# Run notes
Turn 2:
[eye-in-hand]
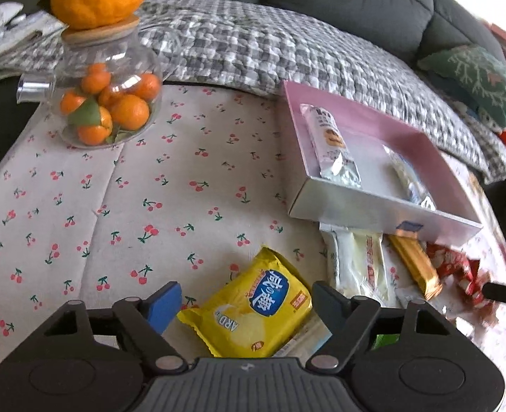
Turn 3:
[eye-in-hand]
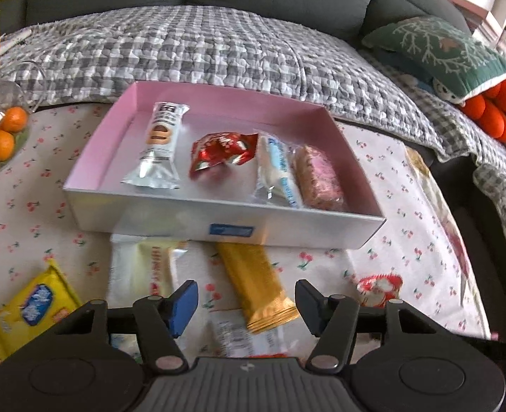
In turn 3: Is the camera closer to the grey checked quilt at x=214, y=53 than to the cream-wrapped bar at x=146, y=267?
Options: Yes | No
No
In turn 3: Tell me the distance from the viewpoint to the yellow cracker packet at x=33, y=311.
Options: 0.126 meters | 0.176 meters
0.126 meters
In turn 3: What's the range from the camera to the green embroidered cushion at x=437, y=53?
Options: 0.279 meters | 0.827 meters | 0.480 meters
0.480 meters
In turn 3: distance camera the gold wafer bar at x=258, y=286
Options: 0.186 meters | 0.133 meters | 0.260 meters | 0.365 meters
0.186 meters
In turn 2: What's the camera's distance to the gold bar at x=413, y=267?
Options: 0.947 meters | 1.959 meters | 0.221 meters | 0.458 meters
0.221 meters
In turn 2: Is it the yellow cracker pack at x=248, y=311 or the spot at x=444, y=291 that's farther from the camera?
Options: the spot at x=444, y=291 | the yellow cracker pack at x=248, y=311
the spot at x=444, y=291
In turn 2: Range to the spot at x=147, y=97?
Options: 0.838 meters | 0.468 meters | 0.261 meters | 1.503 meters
0.261 meters
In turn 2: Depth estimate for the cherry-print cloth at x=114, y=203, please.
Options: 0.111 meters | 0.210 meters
0.210 meters
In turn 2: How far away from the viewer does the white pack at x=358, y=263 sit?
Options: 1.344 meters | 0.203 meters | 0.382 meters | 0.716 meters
0.203 meters
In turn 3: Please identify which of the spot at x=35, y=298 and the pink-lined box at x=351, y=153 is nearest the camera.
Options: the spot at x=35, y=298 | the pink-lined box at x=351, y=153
the spot at x=35, y=298
